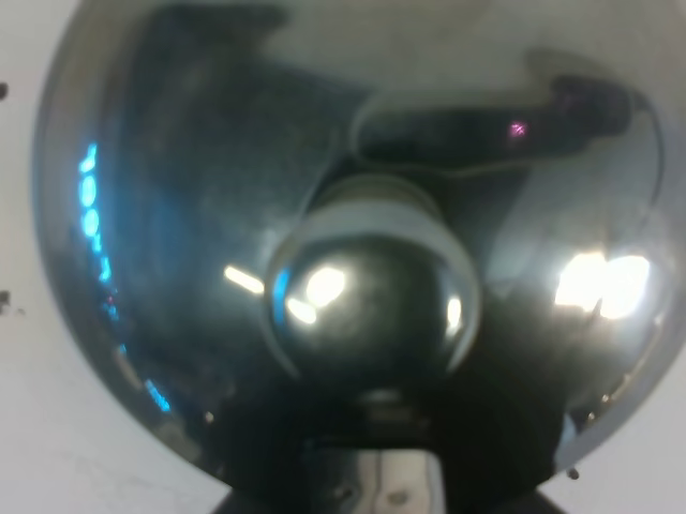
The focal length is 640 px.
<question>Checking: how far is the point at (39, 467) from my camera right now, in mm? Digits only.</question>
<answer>194</answer>
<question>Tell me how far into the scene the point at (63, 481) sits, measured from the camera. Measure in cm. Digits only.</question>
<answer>19.4</answer>
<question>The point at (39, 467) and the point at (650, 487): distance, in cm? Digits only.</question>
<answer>17.5</answer>
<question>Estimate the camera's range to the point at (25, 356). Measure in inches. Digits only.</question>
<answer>7.3</answer>
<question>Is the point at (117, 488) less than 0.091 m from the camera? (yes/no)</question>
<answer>No.</answer>
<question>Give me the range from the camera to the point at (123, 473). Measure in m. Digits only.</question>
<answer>0.191</answer>
